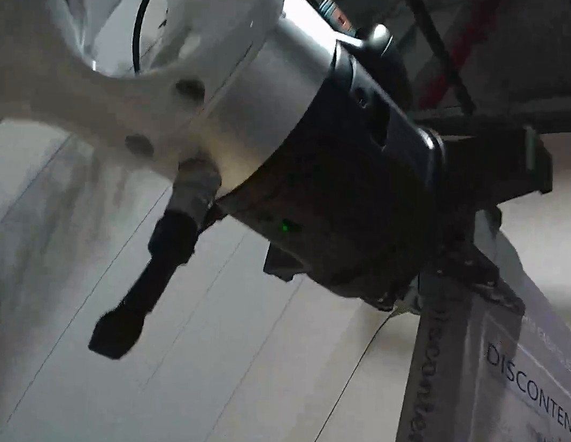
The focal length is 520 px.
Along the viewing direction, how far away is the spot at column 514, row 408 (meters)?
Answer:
0.235 meters.
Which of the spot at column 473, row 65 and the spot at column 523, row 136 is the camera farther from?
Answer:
The spot at column 473, row 65.
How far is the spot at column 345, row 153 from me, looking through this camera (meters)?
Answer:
0.181 meters.
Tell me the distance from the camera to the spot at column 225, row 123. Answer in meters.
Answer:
0.169 meters.
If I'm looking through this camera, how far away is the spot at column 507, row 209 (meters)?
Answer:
2.201 meters.
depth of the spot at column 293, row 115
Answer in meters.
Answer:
0.172 meters.
